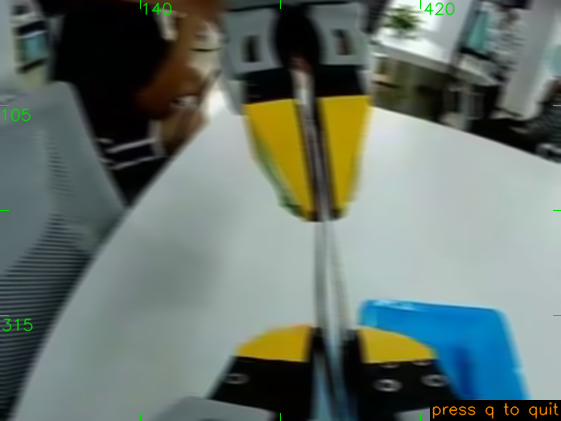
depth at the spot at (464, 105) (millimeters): 1853
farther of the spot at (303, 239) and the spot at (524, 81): spot at (524, 81)
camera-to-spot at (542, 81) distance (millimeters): 2864
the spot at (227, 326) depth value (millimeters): 239
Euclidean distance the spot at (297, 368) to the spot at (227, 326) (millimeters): 173
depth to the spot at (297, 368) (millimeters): 80
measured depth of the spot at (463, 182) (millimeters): 461
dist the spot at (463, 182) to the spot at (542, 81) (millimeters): 4301
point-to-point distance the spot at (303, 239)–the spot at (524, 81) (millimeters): 4727
